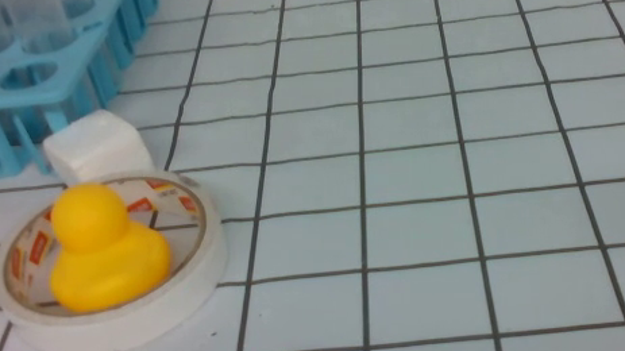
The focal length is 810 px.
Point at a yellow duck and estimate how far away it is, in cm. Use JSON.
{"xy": [114, 259], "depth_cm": 29.7}
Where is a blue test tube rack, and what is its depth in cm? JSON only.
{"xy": [18, 96], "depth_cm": 33.8}
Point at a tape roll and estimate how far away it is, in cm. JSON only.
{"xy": [162, 195], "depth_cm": 34.0}
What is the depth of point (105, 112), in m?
0.360
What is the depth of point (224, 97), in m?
0.407
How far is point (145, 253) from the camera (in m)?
0.304
